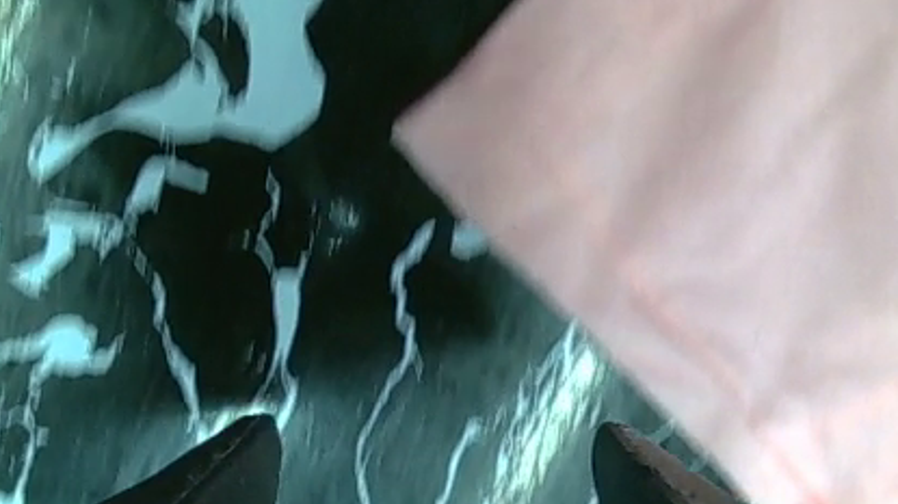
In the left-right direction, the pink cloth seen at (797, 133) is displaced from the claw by 73 mm right.
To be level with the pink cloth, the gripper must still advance 62 mm.
